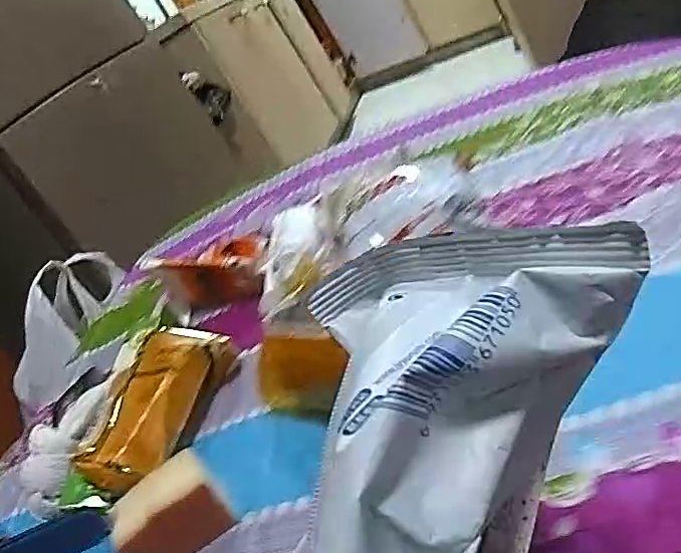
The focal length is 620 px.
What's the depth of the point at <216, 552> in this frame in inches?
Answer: About 8.9 inches
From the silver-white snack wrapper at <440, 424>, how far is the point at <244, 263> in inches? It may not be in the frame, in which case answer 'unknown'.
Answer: About 12.0 inches
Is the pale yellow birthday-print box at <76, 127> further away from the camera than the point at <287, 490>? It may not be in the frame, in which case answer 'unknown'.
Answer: unknown
